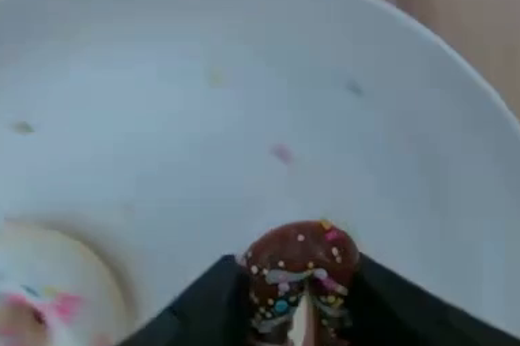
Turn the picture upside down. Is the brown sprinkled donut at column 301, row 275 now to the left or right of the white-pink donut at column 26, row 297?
left

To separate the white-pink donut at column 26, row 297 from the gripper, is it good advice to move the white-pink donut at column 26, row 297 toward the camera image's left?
yes

